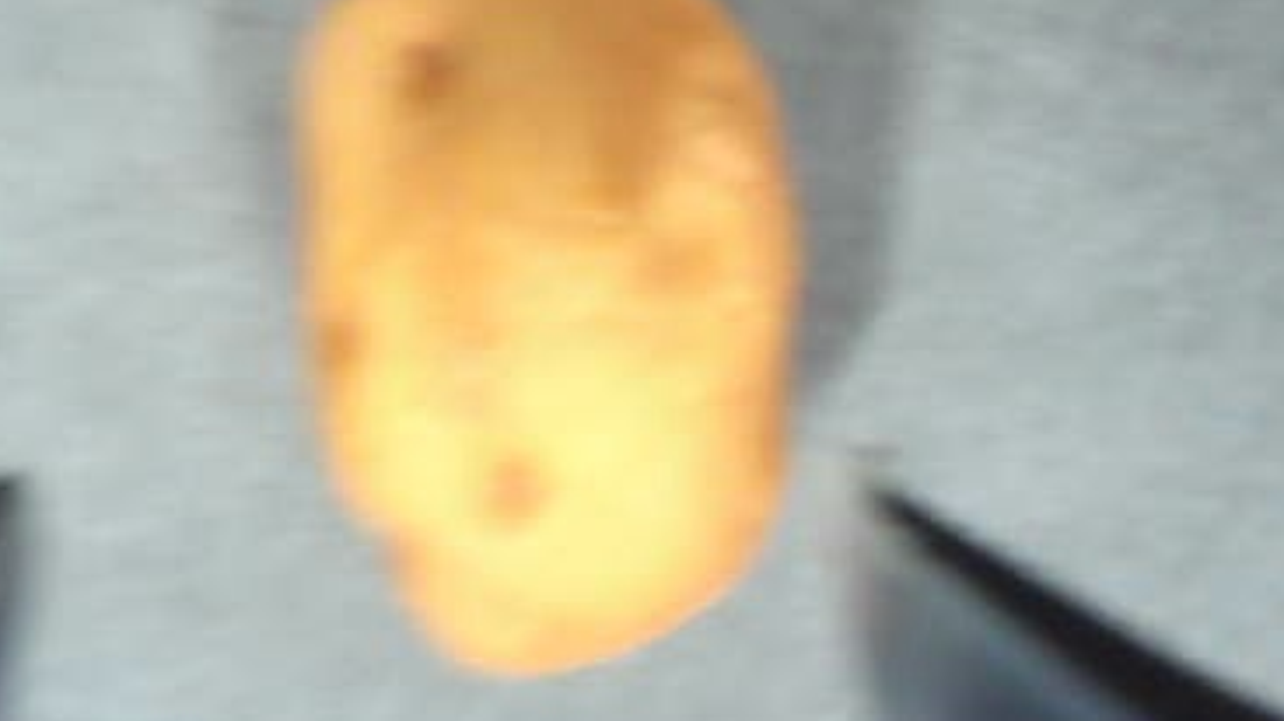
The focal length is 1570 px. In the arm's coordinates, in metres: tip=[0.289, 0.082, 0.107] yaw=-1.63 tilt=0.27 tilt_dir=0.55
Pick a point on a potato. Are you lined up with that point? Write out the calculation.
Potato: pixel (547, 285)
Going straight down, the gripper lands at: (506, 390)
Offset right in the picture ≈ 0.004 m
Offset up in the picture ≈ 0.012 m
Picture right, in the arm's axes = (cos(yaw), sin(yaw)) = (cos(-1.63), sin(-1.63)) = (-0.059, -0.998)
Picture up, in the arm's axes = (-sin(yaw), cos(yaw)) = (0.998, -0.059)
Move = offset right × picture right + offset up × picture up = 0.004 × (-0.059, -0.998) + 0.012 × (0.998, -0.059) = (0.012, -0.005) m
Target = tip + move = (0.289, 0.082) + (0.012, -0.005) = (0.301, 0.077) m
Distance to move = √(0.012² + (-0.005)²) = 0.013 m
Lined up (within 0.02 m)? 0.013 < 0.02, so yes
